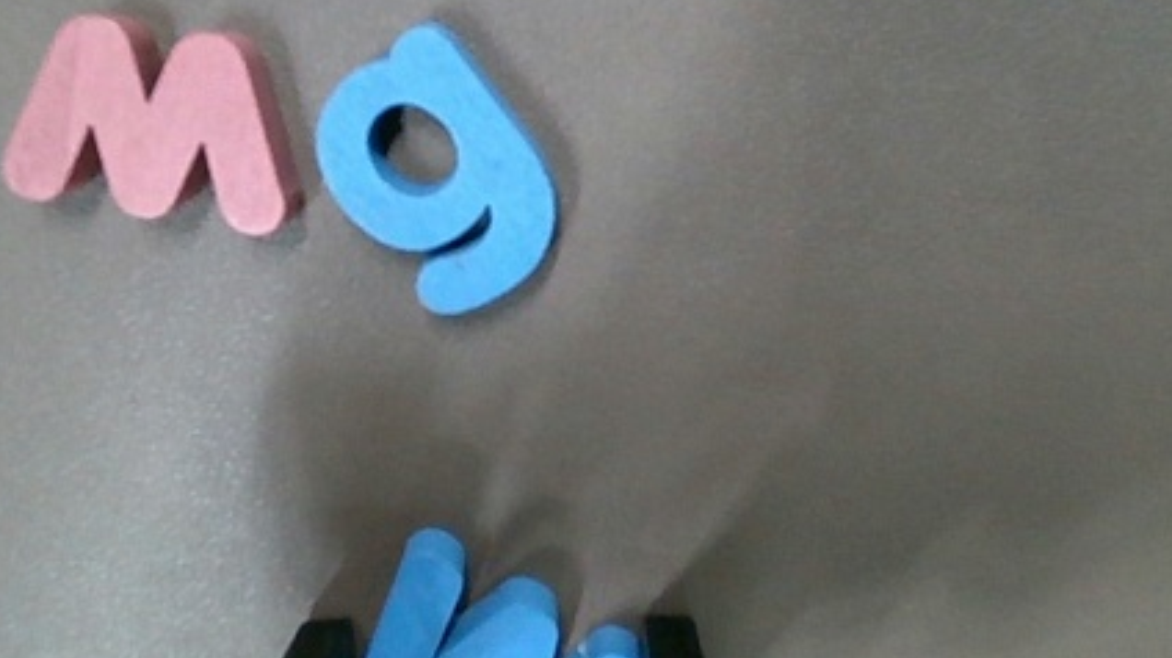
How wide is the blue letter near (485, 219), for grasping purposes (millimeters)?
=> roughly 32 mm
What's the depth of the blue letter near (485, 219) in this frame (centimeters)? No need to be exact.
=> Roughly 14 cm from the viewpoint.
